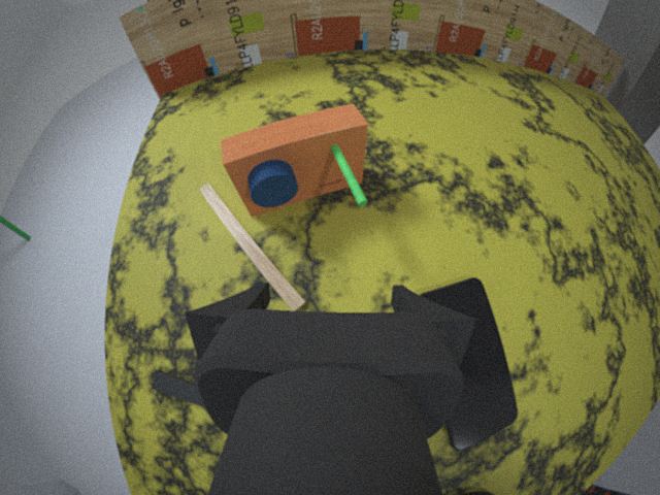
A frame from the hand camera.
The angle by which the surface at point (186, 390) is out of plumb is 90 degrees.
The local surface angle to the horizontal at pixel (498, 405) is 0 degrees.
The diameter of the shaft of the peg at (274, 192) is 4.2 centimetres.
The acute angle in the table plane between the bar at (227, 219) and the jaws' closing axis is 47 degrees.
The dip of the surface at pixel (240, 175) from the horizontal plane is 90 degrees.
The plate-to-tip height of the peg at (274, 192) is 1.9 centimetres.
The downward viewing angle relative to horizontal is 66 degrees.
